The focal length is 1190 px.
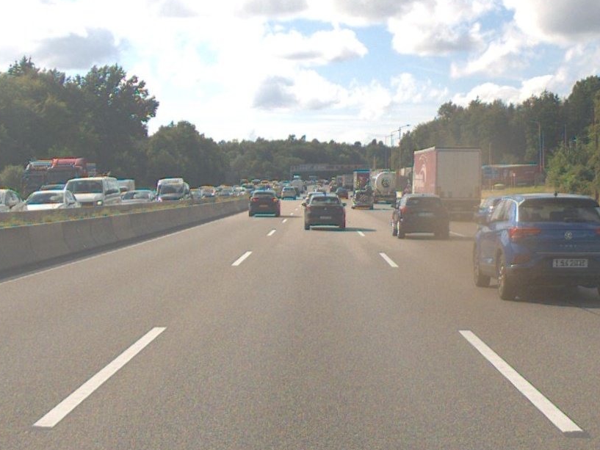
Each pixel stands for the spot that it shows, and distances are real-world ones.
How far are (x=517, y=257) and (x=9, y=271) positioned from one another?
10878 mm

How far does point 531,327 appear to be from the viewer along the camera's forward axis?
13875mm

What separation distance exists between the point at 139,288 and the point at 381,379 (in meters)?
9.95

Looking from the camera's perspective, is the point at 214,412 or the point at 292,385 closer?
the point at 214,412

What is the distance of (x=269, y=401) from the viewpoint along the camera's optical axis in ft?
29.1

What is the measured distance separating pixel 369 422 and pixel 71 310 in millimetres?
8504

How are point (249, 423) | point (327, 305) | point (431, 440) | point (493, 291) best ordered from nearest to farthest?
point (431, 440) → point (249, 423) → point (327, 305) → point (493, 291)

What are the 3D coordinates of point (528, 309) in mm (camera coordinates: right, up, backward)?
(3123, -1095, -16138)

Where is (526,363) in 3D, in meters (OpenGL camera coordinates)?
(2.04, -1.19, -10.64)

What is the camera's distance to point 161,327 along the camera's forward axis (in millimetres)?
13740

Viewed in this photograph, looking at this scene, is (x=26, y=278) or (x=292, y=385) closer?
(x=292, y=385)

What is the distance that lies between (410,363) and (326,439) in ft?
11.2

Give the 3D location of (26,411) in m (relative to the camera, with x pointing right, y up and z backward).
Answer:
(-1.93, -1.26, -8.52)

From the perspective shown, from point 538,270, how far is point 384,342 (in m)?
4.30

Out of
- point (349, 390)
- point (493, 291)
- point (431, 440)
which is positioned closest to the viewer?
point (431, 440)

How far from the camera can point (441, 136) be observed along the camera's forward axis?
2513 inches

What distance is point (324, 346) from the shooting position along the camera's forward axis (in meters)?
12.2

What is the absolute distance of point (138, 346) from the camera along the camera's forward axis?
1201cm

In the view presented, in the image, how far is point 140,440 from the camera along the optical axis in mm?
7497

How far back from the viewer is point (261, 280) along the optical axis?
21.5 m

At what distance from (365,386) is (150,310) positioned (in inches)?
264

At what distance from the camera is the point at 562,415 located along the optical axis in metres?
8.28

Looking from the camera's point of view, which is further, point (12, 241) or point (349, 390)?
point (12, 241)
